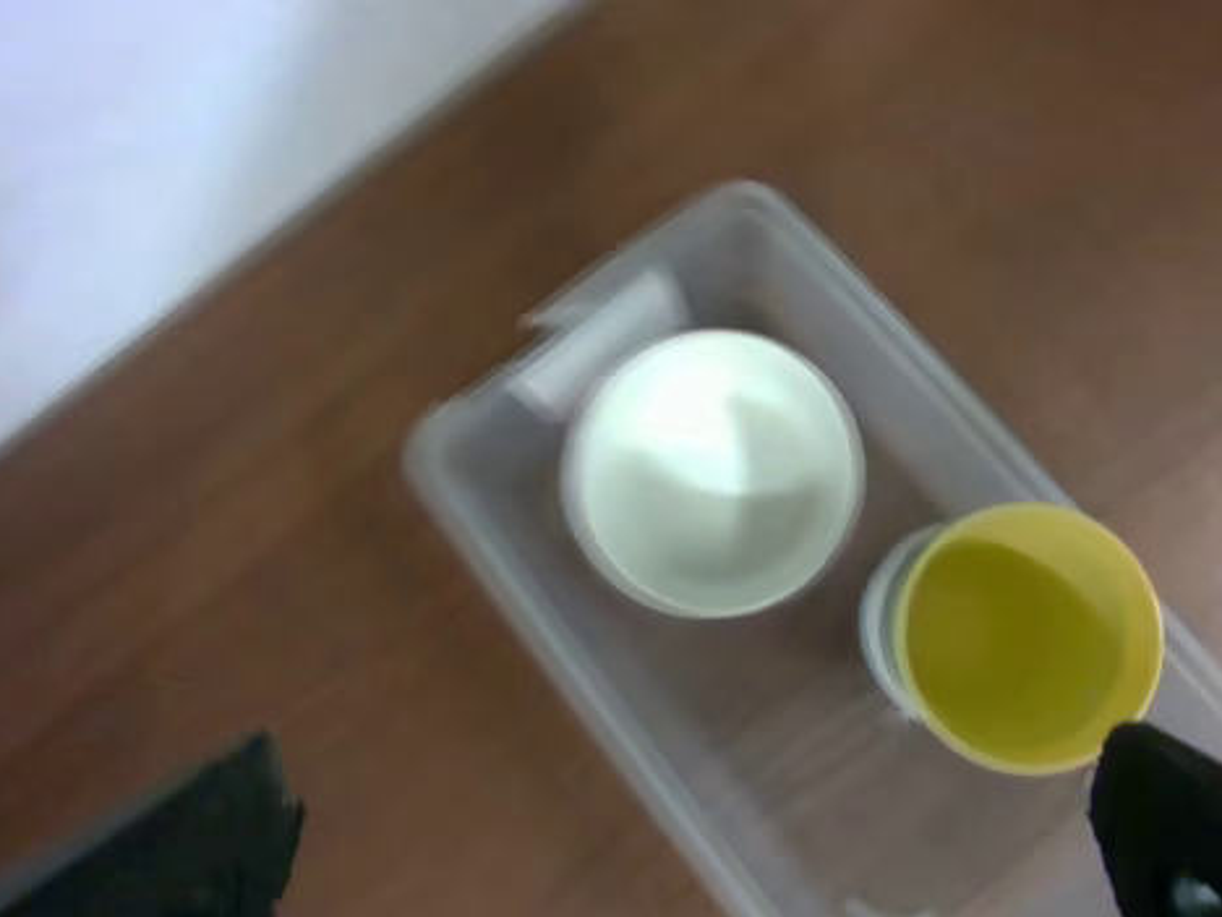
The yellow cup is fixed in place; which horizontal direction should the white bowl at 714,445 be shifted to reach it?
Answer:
Right.
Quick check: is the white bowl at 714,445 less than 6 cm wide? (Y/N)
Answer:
N.
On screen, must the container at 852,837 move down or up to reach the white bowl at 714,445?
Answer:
Up.
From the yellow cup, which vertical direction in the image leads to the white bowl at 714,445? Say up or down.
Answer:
Up.
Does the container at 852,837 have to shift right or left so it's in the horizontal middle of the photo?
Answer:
Left.
